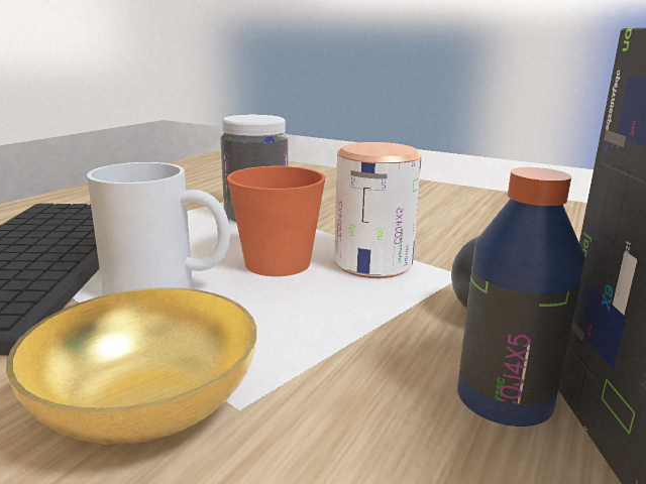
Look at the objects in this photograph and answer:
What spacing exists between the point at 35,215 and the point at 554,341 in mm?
529

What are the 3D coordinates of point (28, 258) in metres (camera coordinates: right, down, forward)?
(-0.253, 0.014, 0.472)

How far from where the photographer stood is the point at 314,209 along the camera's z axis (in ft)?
1.55

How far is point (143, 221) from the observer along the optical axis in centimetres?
40.7

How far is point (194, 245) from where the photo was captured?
554 millimetres

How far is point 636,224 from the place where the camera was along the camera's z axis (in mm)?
253

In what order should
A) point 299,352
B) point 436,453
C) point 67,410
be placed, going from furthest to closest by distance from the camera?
point 299,352
point 436,453
point 67,410

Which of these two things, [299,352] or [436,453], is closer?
[436,453]

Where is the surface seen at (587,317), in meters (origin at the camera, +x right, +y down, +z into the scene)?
(0.146, 0.041, 0.298)

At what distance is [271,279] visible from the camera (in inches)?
18.88

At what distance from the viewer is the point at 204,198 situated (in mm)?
423

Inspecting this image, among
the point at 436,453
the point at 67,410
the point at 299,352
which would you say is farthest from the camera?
the point at 299,352

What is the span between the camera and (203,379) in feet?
1.09

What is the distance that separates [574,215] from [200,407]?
1.868 feet

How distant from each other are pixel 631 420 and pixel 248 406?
19.8 centimetres

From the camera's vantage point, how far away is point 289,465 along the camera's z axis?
0.27 metres

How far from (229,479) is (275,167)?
31.8 cm

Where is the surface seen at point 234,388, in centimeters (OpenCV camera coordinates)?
(-4.6, 7.6, 28.5)

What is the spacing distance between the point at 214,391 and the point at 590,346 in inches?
7.91

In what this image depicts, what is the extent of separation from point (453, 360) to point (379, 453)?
0.11 meters

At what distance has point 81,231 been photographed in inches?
21.27

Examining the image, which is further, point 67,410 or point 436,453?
point 436,453
